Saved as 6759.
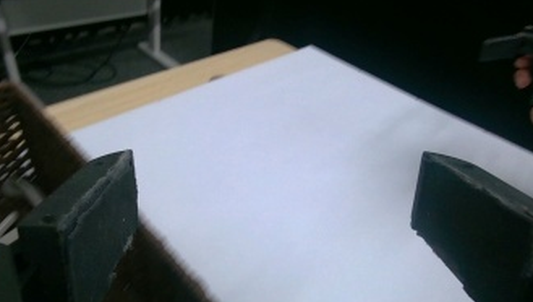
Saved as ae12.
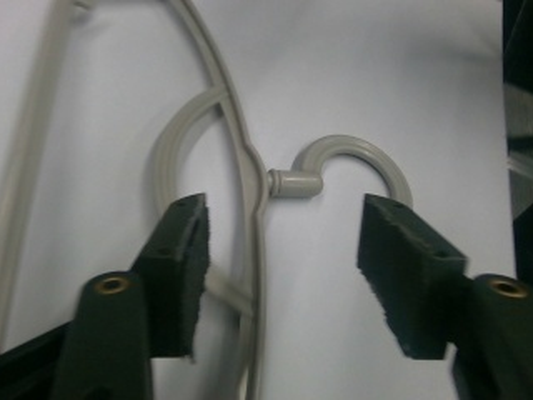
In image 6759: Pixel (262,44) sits 0.81 m from the camera.
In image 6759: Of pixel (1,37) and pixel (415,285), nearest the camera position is pixel (415,285).
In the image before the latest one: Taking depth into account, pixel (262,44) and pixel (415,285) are 0.60 m apart.
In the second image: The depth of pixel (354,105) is 0.24 m.
